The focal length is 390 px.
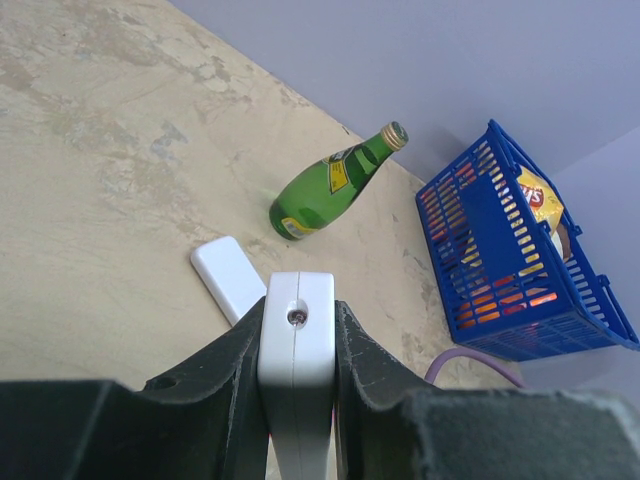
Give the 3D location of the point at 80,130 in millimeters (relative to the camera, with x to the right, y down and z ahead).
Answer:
(-227, -104, 356)

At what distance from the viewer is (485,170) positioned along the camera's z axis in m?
0.690

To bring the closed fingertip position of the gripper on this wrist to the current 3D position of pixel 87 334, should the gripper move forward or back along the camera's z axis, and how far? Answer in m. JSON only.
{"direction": "forward", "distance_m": 0.135}

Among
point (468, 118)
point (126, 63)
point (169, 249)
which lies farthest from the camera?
point (468, 118)

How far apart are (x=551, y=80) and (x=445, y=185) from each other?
26.4 cm

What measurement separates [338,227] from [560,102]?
533mm

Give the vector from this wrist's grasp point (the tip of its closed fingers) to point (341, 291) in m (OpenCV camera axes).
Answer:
(0.028, 0.039, 0.361)

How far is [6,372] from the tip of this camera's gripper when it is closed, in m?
0.222

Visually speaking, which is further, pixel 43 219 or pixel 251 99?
pixel 251 99

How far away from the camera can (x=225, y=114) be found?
1.695 feet

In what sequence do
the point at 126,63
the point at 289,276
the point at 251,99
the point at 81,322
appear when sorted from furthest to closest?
the point at 251,99 → the point at 126,63 → the point at 81,322 → the point at 289,276

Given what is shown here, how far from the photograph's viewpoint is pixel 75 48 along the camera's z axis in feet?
1.301

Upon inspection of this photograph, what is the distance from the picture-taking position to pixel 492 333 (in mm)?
600

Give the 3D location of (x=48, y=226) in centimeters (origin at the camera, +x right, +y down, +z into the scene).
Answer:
(-21.6, -1.3, 29.9)

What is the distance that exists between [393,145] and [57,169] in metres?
0.302

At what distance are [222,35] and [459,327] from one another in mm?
599

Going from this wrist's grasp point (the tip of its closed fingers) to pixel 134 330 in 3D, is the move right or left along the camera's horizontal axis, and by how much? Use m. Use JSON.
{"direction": "left", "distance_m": 0.144}

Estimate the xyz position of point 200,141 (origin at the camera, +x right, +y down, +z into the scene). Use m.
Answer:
(-0.149, -0.120, 0.459)

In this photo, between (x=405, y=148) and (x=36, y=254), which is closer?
(x=36, y=254)

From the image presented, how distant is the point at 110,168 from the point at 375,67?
473 mm

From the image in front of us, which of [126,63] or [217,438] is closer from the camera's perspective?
[217,438]

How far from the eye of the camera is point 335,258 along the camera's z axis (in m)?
0.534

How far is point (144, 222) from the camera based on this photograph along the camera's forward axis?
35.8 cm

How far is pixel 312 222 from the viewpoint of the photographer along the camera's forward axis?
45.1 cm

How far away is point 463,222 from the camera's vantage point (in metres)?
0.698

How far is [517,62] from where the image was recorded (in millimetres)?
669

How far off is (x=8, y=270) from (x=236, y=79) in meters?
0.411
